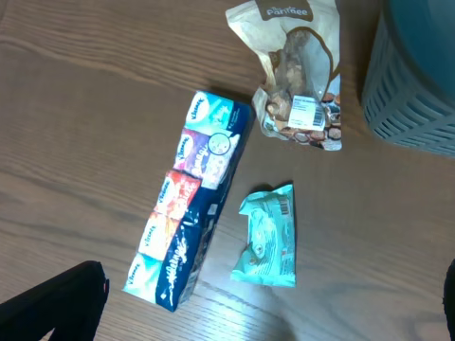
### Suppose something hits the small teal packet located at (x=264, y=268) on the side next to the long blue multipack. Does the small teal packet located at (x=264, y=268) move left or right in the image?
Right

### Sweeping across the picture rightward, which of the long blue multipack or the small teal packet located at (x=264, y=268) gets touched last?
The small teal packet

